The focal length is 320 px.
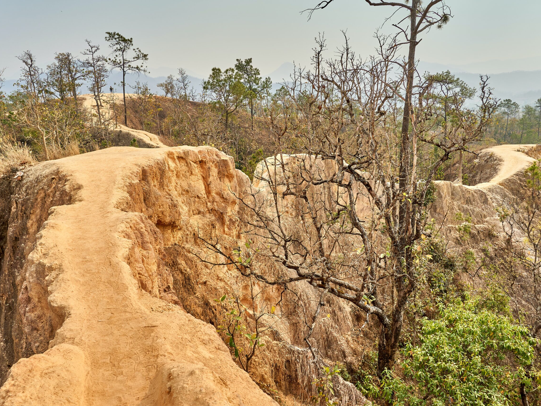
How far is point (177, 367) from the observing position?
3.54 meters

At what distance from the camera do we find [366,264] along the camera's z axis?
23.7 ft

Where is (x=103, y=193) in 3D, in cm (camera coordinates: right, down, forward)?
(-353, -20, 666)

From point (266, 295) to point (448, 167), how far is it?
29631 millimetres

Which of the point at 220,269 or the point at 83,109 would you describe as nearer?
the point at 220,269

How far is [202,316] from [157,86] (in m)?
38.9

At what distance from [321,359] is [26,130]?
24.9 metres

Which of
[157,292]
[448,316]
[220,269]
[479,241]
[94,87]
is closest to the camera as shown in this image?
[157,292]

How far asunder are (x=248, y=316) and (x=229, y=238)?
8.03 ft

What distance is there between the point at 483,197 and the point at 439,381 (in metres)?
18.8

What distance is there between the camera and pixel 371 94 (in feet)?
23.1

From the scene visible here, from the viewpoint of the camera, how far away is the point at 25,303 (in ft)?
15.0

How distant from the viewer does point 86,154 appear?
30.5 feet

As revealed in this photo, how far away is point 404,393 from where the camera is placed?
7071 millimetres

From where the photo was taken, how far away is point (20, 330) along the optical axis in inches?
199

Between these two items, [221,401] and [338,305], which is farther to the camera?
[338,305]

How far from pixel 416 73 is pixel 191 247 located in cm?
711

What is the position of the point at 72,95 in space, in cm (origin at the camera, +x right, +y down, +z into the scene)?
(-1989, -1084, 3171)

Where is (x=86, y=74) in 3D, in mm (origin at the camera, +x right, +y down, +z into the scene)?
(-16771, -11716, 28714)

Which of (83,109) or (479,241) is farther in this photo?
(83,109)

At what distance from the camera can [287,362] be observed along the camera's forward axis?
7.28m

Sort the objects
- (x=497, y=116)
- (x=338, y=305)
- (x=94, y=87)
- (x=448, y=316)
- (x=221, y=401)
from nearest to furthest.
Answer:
(x=221, y=401), (x=448, y=316), (x=338, y=305), (x=94, y=87), (x=497, y=116)

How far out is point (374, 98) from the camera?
22.7ft
